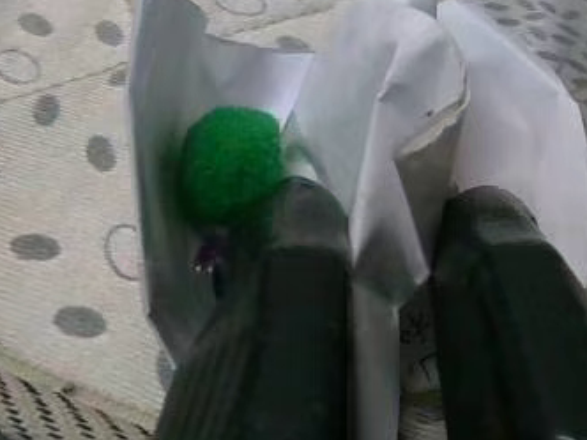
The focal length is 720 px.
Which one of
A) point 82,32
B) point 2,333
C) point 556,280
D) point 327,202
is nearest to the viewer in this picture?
point 556,280

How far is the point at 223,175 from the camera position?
0.11m

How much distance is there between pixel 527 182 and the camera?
116 mm

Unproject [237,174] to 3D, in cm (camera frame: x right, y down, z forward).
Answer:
(-0.8, -0.7, 10.8)

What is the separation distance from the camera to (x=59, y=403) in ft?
0.39

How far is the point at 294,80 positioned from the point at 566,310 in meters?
0.08

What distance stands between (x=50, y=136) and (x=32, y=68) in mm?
21

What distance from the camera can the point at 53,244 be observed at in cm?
13.3

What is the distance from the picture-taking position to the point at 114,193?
138mm

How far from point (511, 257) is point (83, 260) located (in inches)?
3.25

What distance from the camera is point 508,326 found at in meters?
0.07

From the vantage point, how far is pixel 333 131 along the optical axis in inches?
4.07

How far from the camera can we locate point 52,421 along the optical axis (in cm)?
11.7

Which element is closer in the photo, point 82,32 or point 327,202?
point 327,202

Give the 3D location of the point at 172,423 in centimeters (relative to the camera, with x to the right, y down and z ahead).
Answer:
(-1.1, 1.8, 6.7)

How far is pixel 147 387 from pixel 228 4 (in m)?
0.09

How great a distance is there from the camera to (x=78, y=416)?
117 millimetres

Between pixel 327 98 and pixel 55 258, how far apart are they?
5.8cm

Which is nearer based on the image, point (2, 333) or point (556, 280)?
point (556, 280)

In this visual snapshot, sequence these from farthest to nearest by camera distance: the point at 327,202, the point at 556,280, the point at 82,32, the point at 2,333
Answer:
1. the point at 82,32
2. the point at 2,333
3. the point at 327,202
4. the point at 556,280

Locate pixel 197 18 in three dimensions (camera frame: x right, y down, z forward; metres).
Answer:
(-0.015, -0.031, 0.110)

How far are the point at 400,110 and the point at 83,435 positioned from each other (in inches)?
2.82
